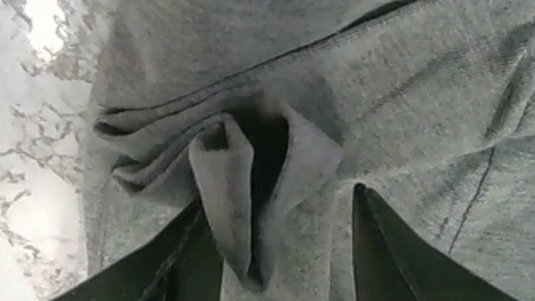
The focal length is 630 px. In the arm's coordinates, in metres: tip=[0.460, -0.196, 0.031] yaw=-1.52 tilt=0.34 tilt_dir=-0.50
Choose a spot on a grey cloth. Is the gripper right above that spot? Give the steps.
Grey cloth: pixel (452, 0)
Going straight down, the gripper lands at: (285, 202)
Gap right in the image ≈ 0.033 m
Gap up in the image ≈ 0.050 m
Image right, in the arm's axes = (cos(yaw), sin(yaw)) = (cos(-1.52), sin(-1.52)) = (0.051, -0.999)
Image up, in the arm's axes = (-sin(yaw), cos(yaw)) = (0.999, 0.051)
Move = gap right × image right + gap up × image up = 0.033 × (0.051, -0.999) + 0.050 × (0.999, 0.051) = (0.052, -0.030) m
Target = tip + move = (0.460, -0.196) + (0.052, -0.030) = (0.512, -0.226) m
Length of the move = √(0.052² + (-0.030)²) = 0.060 m
Lined up (within 0.02 m)? 0.060 ≥ 0.02, so no
